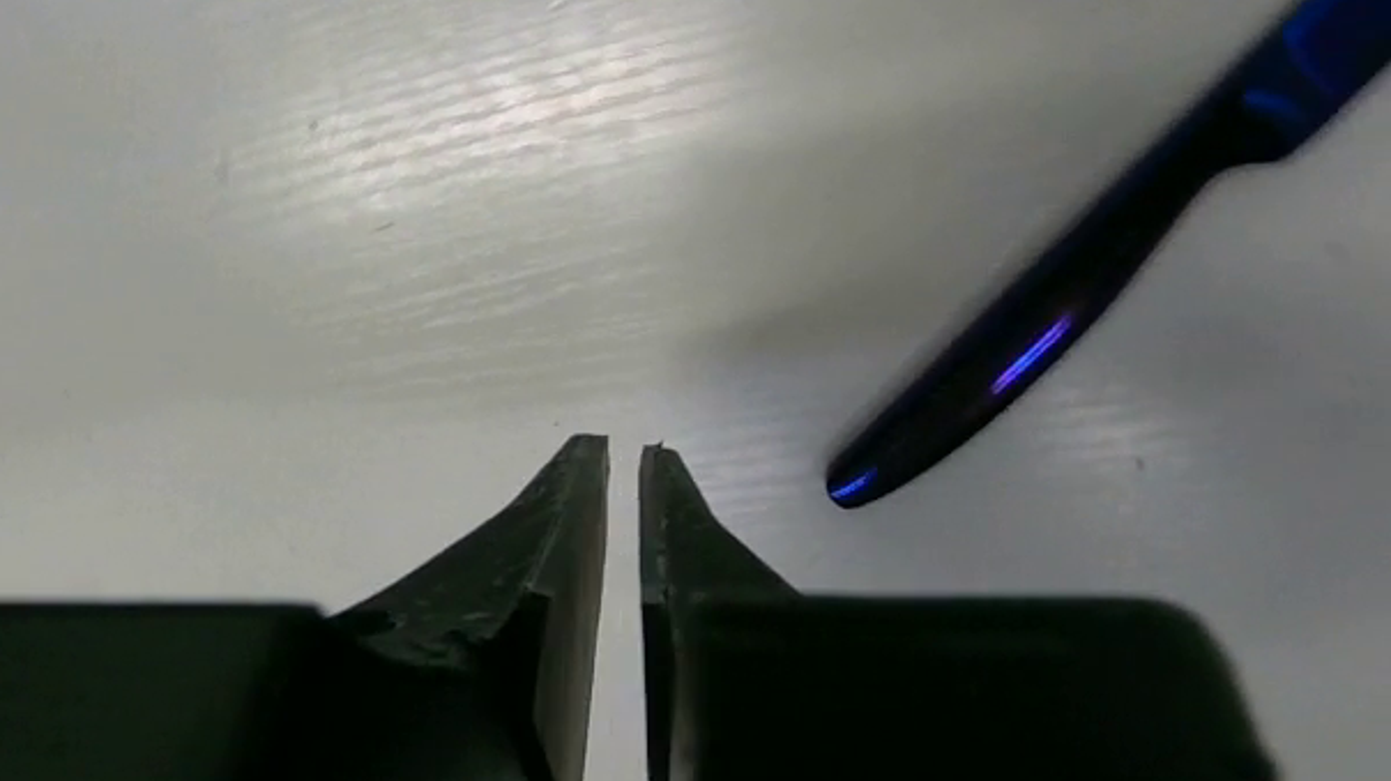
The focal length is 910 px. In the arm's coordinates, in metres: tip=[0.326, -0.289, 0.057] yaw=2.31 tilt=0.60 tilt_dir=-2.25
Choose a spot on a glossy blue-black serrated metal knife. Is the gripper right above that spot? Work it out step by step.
Glossy blue-black serrated metal knife: at (1329, 47)
Going straight down, the gripper lands at: (650, 383)
Error right in the picture ≈ 0.115 m
Error up in the picture ≈ 0.067 m
Picture right, in the arm's axes = (cos(yaw), sin(yaw)) = (cos(2.31), sin(2.31)) = (-0.674, 0.739)
Picture up, in the arm's axes = (-sin(yaw), cos(yaw)) = (-0.739, -0.674)
Move = error right · picture right + error up · picture up = 0.115 · (-0.674, 0.739) + 0.067 · (-0.739, -0.674) = (-0.127, 0.040) m
Target = tip + move = (0.326, -0.289) + (-0.127, 0.040) = (0.199, -0.249) m
Distance to move = √((-0.127)² + 0.040²) = 0.133 m
Lined up (within 0.02 m)? 0.133 ≥ 0.02, so no
